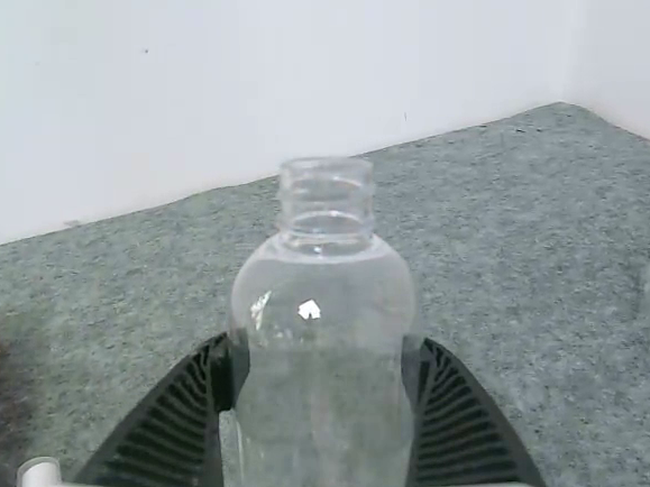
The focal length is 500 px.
Q1. How far into the scene is the point at <610, 374>, counting from the camera? In inches, please.
A1. 10.6 inches

Q2. distance the point at <632, 154> and the point at <18, 170>
In inches, please.
A2. 20.8 inches

Q3. Distance of the point at <36, 12> from the lens? In inches, please.
A3. 14.7 inches

Q4. Please compare the point at <149, 40> and the point at <562, 122> and say which is nearer to the camera.
A4. the point at <149, 40>

